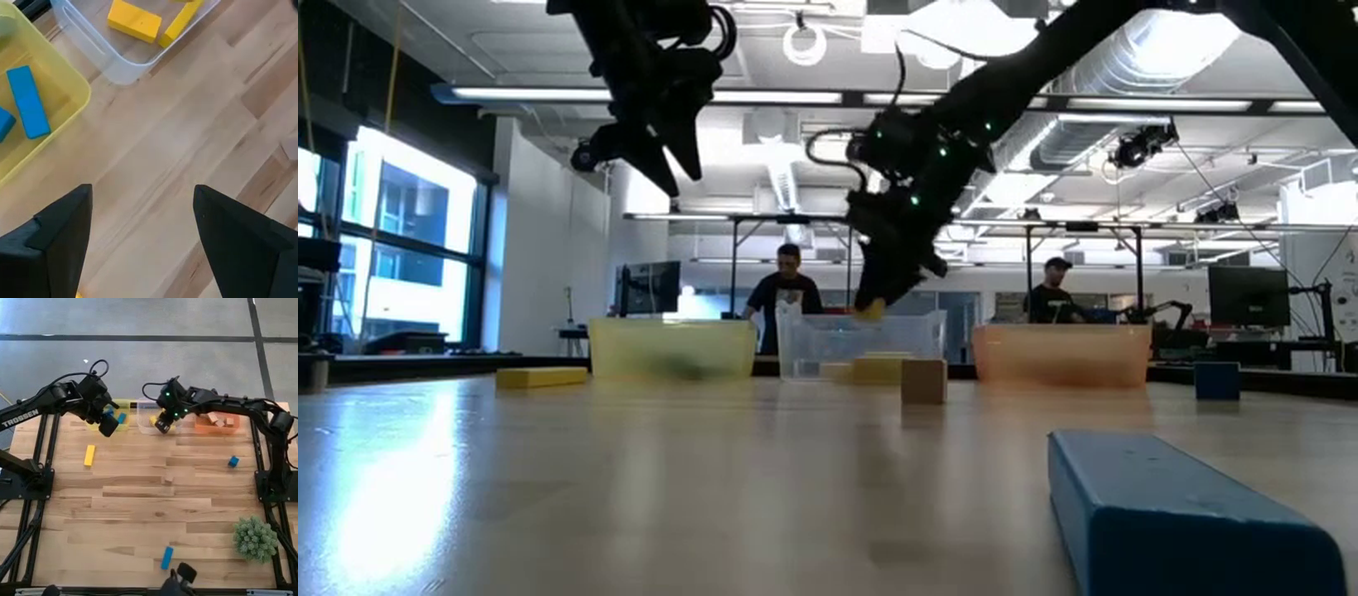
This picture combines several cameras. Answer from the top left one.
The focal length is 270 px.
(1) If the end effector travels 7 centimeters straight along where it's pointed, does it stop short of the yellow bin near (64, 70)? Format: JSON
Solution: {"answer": true}
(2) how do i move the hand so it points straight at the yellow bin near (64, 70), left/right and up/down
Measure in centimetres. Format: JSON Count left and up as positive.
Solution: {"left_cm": 6.9, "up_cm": 4.0}
